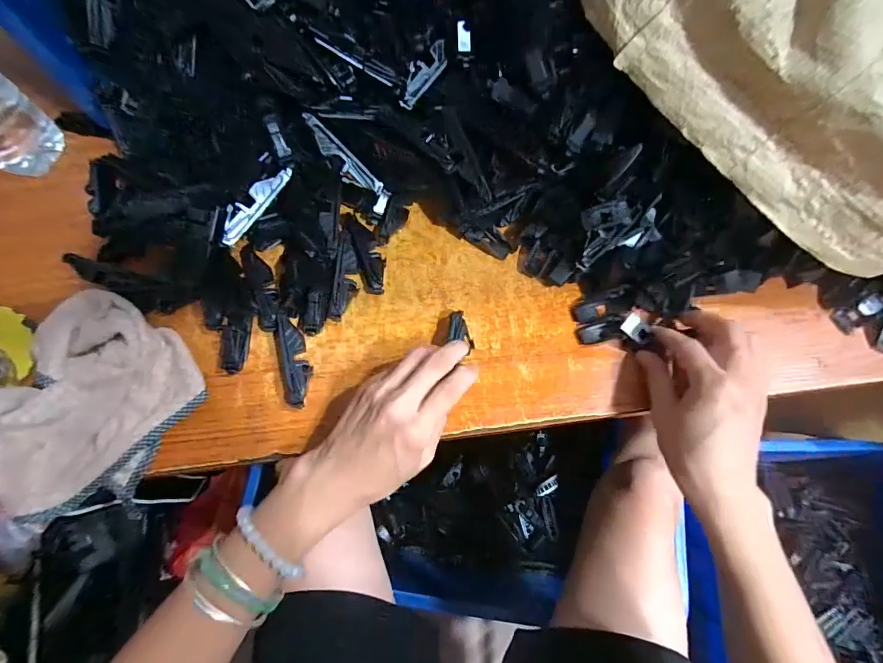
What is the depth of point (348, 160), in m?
0.351
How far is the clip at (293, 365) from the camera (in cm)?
33.7
